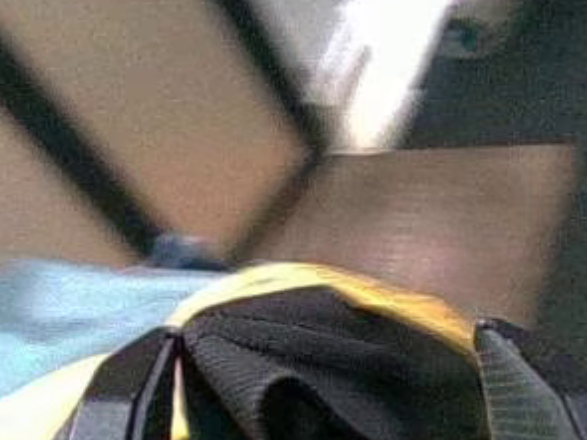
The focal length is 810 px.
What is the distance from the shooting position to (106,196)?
0.976m

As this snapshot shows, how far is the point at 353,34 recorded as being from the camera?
138.9 cm

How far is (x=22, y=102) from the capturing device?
0.877 m

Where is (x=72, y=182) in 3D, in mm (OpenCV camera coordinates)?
(-260, -43, 935)

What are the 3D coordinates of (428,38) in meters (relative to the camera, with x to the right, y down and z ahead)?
(0.216, -0.289, 1.321)

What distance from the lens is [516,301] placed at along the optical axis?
924 mm

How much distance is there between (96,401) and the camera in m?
0.084

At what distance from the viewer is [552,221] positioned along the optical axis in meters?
0.983

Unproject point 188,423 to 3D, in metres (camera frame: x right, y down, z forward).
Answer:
(-0.014, 0.027, 0.105)

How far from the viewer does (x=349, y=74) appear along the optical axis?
1.348m

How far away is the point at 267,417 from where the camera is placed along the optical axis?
0.328ft

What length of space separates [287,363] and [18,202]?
2.739 ft

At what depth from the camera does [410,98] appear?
4.084ft
